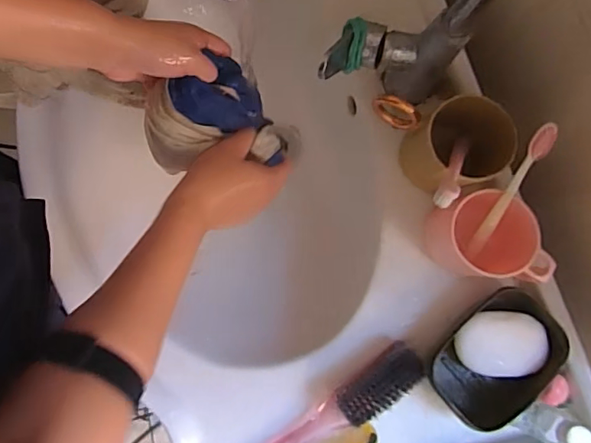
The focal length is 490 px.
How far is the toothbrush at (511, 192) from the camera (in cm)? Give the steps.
Opposite edges: (553, 123), (471, 259)
Physical size across the view ≈ 14.6 cm
Size in pixels = sqrt((553 - 471)^2 + (259 - 123)^2) = 159 px
Depth = focal length * physical size / size in pixels = 490 * 14.6 / 159 = 45.0 cm
